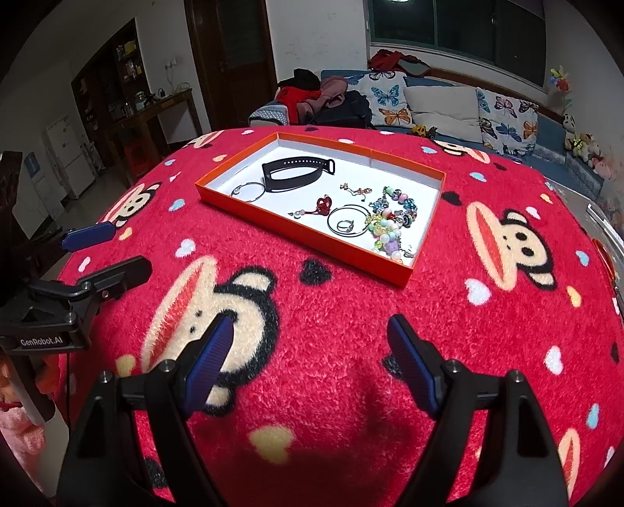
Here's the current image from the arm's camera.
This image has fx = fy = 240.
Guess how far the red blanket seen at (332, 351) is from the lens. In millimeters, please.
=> I'd say 170 millimeters.
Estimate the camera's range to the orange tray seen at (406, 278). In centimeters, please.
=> The depth is 19.3 centimeters.
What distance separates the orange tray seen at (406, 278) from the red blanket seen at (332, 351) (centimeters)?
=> It comes to 8.7 centimeters.
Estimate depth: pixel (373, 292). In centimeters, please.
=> Pixel (373, 292) sits about 20.6 centimeters away.
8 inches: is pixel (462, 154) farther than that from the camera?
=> yes
